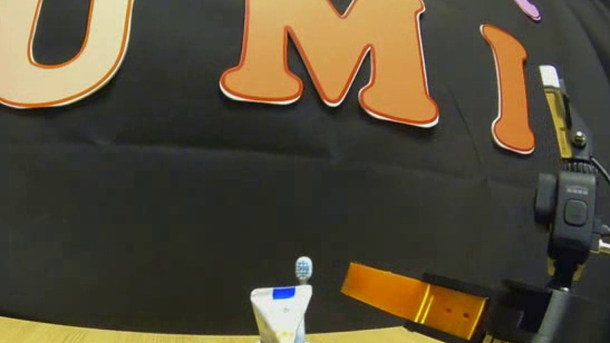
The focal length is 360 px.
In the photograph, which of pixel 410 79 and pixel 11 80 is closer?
pixel 11 80

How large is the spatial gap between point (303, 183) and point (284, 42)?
25.4cm

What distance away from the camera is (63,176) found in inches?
17.40

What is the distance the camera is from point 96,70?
45.7 centimetres

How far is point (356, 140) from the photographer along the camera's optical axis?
1.914 ft

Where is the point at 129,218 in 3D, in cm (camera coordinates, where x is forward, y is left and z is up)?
(47.2, 25.5, -7.7)

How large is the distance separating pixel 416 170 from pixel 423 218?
0.311 feet

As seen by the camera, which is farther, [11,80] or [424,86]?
[424,86]

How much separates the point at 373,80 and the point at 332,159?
175 mm

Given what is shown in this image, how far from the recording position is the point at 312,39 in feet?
1.836

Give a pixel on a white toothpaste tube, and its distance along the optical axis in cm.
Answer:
(279, 322), 25.0 cm

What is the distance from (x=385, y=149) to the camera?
1.977 feet

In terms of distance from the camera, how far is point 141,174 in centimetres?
47.9

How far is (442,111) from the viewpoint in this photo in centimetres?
63.7

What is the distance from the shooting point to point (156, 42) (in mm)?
488

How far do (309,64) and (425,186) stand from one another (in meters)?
0.307

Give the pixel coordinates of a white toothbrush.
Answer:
(303,268)

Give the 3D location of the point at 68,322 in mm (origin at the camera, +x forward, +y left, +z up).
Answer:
(436, 371, -282)
